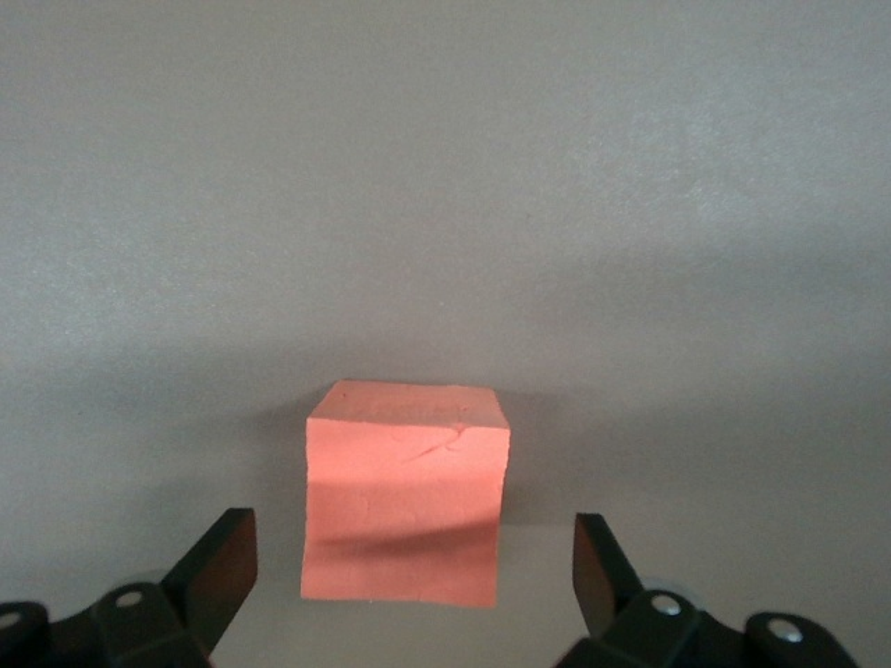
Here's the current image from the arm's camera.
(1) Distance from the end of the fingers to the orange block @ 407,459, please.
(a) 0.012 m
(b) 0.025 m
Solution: (b) 0.025 m
